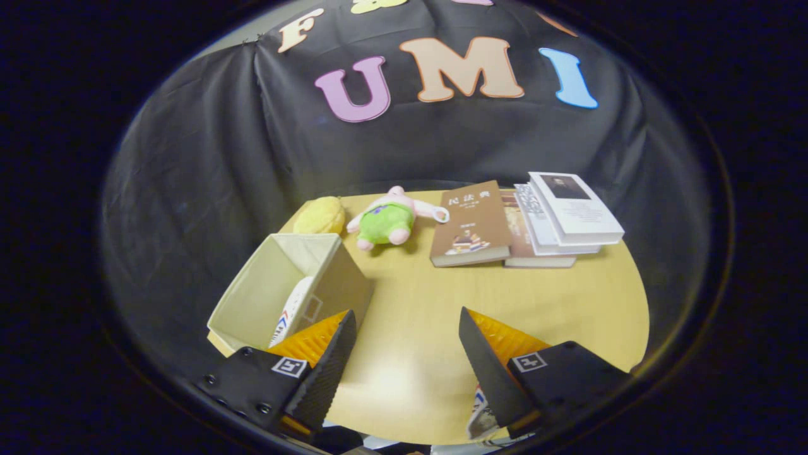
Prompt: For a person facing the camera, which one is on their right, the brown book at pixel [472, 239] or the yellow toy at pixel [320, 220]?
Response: the yellow toy

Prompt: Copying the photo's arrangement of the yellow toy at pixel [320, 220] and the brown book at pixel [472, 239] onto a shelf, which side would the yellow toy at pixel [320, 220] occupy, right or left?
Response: left

